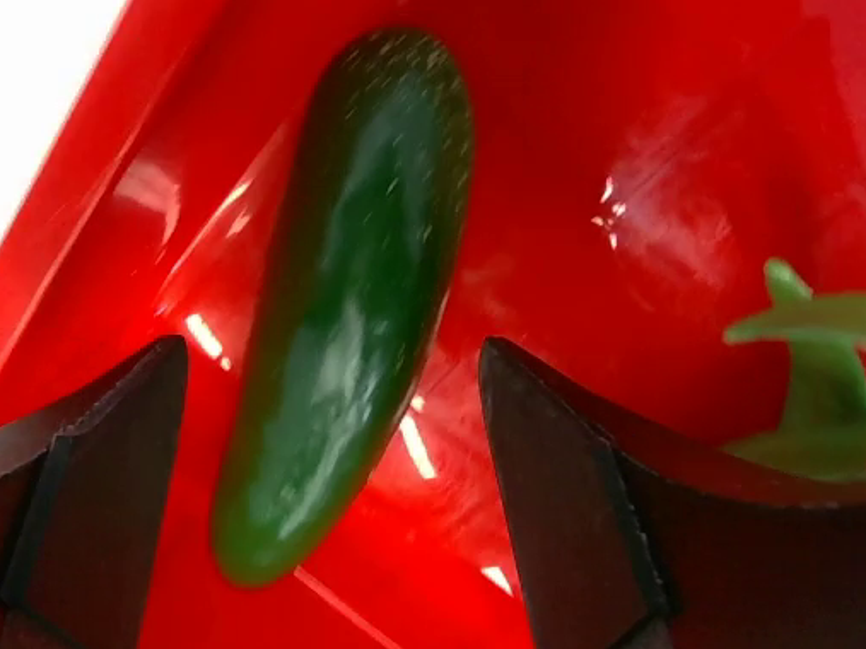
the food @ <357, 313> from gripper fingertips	0.4 in
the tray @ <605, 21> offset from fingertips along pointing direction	2.3 in
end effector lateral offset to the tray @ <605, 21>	right: 2.5 in
